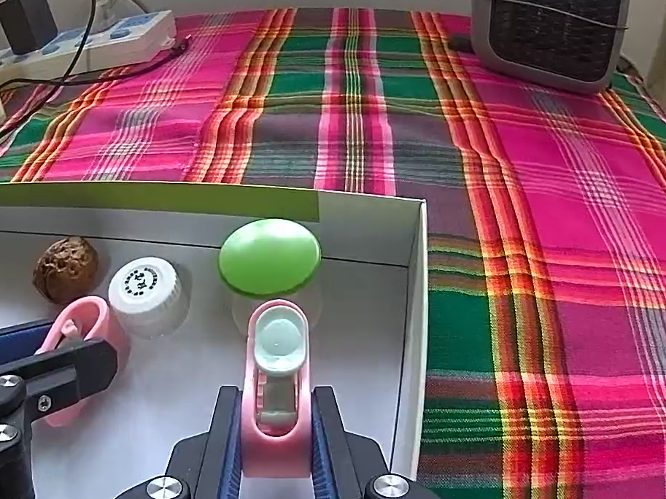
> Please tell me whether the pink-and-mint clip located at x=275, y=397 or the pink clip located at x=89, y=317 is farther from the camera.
The pink clip
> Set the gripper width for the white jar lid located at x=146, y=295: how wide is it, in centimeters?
2.5 centimeters
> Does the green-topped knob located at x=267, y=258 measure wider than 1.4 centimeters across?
Yep
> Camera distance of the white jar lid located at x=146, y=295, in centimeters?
15.5 centimeters
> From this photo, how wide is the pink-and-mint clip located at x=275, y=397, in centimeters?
1.7 centimeters
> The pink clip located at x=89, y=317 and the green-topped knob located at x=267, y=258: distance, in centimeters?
7.0 centimeters
